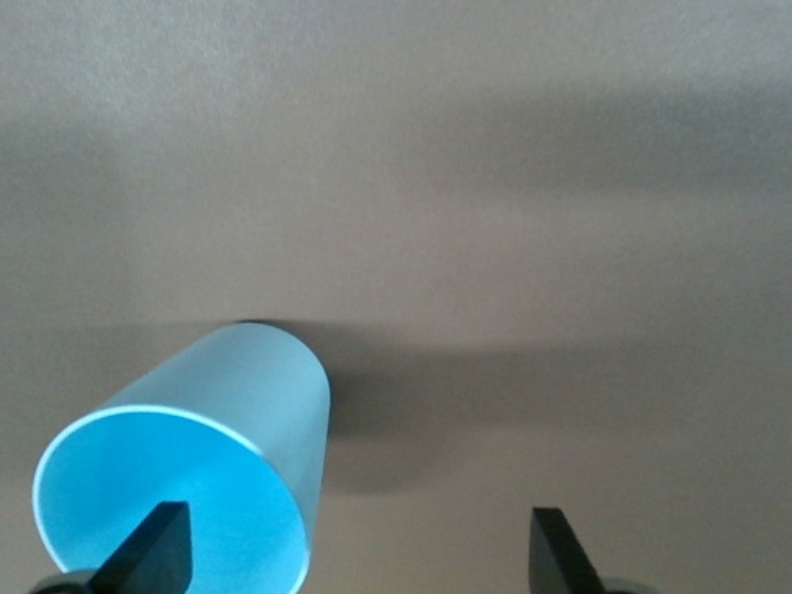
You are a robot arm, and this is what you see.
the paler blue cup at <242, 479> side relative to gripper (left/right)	left
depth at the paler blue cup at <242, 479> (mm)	233
